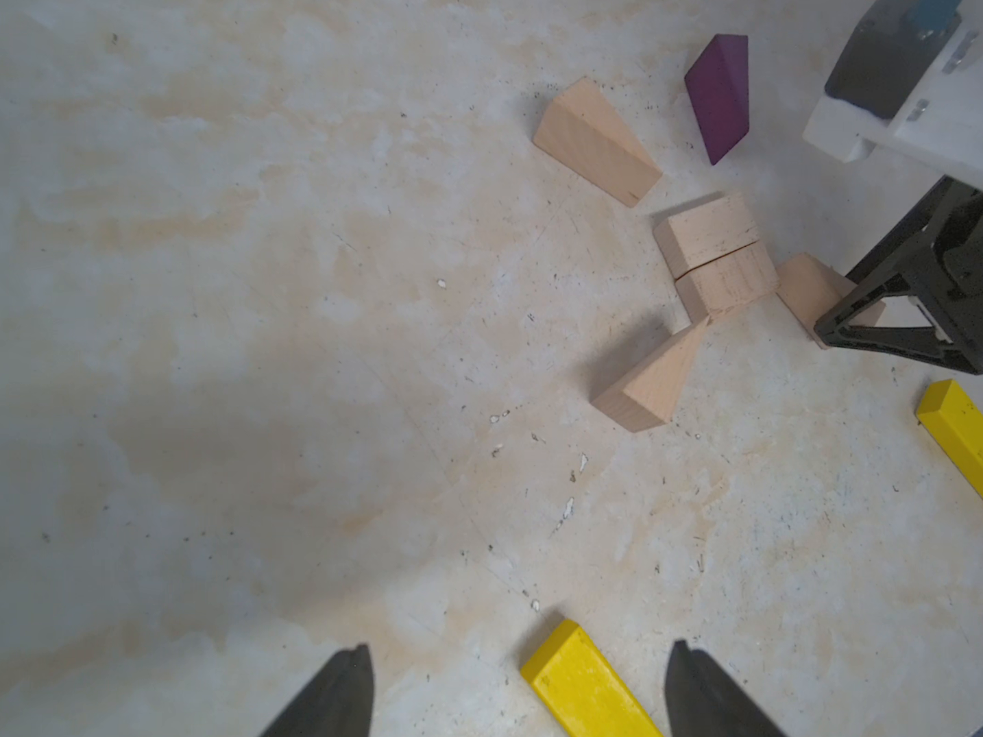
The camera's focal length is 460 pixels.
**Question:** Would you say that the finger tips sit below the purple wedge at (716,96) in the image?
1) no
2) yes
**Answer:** 2)

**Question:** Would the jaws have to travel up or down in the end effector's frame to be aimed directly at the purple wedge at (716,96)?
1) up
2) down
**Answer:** 1)

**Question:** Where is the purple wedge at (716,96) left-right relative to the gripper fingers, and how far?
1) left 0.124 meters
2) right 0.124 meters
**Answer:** 2)

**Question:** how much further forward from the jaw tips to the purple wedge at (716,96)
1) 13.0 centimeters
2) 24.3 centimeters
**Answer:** 2)

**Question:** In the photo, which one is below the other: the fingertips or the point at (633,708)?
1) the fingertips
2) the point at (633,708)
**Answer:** 2)

